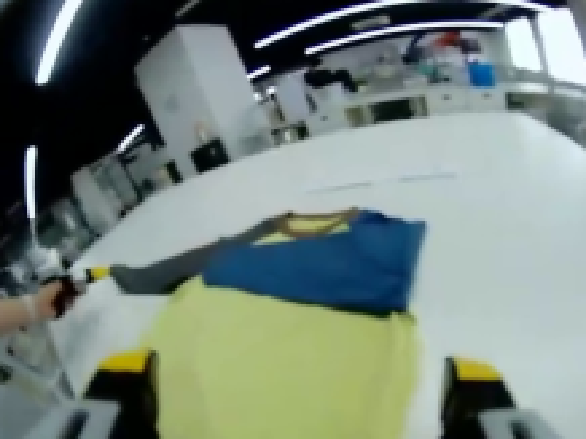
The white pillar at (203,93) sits 2452 millimeters from the camera.
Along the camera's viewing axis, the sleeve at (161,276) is 435 millimeters out.
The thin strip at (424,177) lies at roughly 408 millimeters from the camera.
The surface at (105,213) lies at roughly 4401 millimeters from the camera.
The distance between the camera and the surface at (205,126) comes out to 2662 millimeters.
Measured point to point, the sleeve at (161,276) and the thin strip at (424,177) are 534 millimeters apart.
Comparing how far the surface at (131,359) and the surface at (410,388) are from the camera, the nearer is the surface at (131,359).
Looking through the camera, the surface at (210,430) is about 148 millimeters away.
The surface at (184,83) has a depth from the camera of 2449 millimeters.
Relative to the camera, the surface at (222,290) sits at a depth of 325 millimeters.
